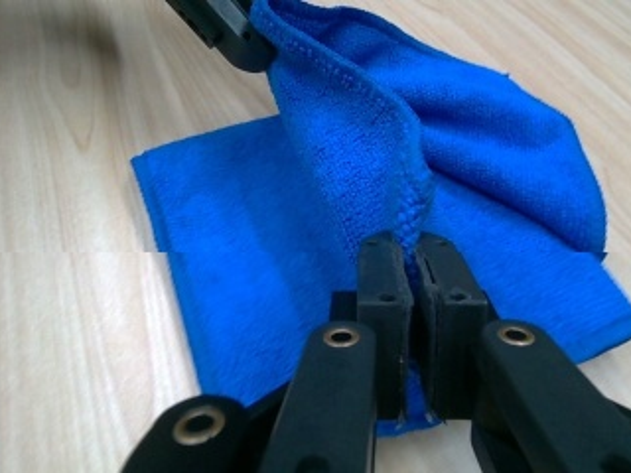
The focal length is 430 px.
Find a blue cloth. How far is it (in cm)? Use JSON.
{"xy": [407, 146], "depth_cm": 12.1}
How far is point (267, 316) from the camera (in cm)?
15.5
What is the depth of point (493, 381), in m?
0.063
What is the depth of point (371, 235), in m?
0.110
